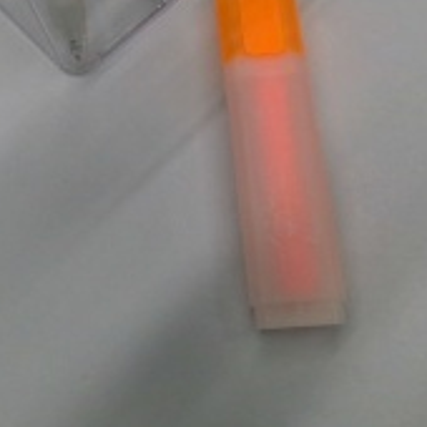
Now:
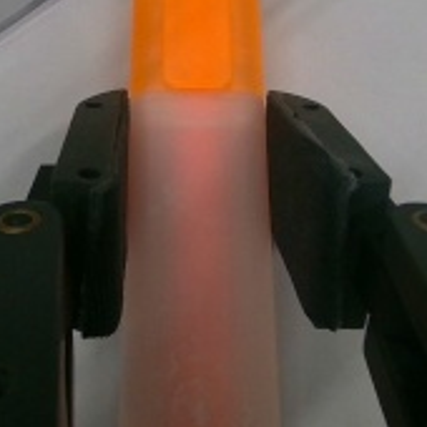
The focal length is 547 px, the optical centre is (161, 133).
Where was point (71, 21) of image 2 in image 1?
[174, 24]
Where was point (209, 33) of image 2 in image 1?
[270, 21]
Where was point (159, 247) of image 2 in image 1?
[256, 143]
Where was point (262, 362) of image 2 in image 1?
[322, 201]
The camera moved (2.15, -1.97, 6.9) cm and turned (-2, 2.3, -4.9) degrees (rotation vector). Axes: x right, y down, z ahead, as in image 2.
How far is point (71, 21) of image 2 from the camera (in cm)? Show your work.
In image 1: (174, 24)
Lens distortion: small
With the camera's turn undone = (174, 24) rotated by (2, -2.3, 4.9) degrees = (162, 5)
Parallax in x = 162 - 71 = 91 px
Pixels from centre = 162 - 161 = 1 px
Depth = (focal length * move right - pixels from centre * move ahead) / parallax = (547 * 2.15 - 1 * 6.9) / 91 = (1176.05 - 6.9) / 91 = 1169.15 / 91 = 12.8 cm
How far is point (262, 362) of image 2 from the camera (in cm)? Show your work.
In image 1: (322, 201)
Lens distortion: small
With the camera's turn undone = (322, 201) rotated by (2, -2.3, 4.9) degrees = (292, 193)
Parallax in y = 193 - 362 = -169 px
Pixels from centre = 193 - 133 = 60 px
Depth = (focal length * move down - pixels from centre * move ahead) / parallax = (547 * (-1.97) - 60 * 6.9) / (-169) = (-1077.59 - 414) / (-169) = -1491.59 / (-169) = 8.8 cm
